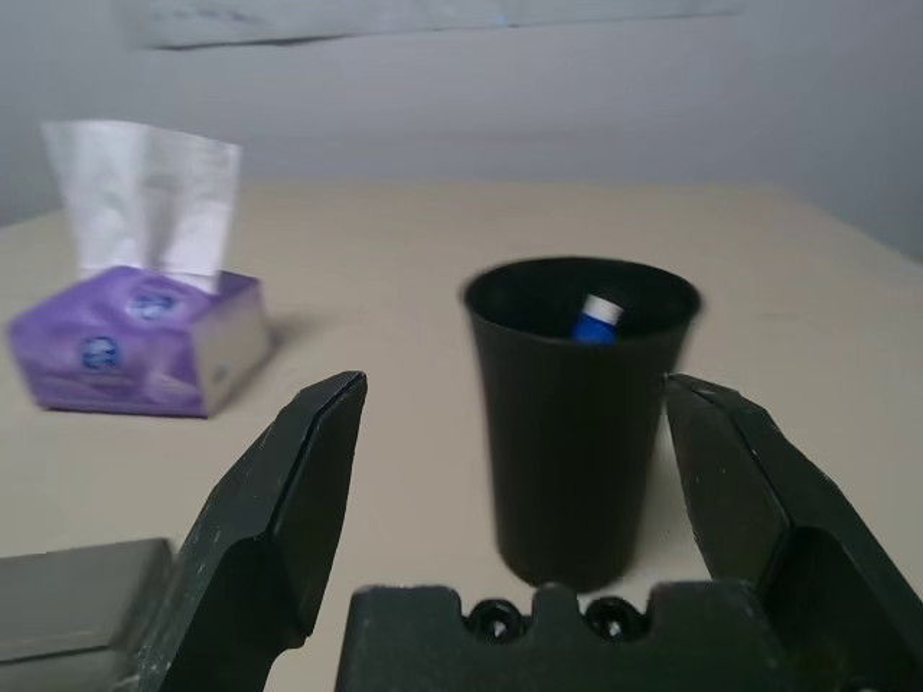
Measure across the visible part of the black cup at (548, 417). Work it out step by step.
True size ≈ 12.9 cm
Edges: (508, 565), (593, 258)
Size in the image = sqrt((593 - 508)^2 + (565 - 258)^2) = 319 px
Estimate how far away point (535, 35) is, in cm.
121.5
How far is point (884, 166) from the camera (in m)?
1.280
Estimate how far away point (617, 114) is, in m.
1.270
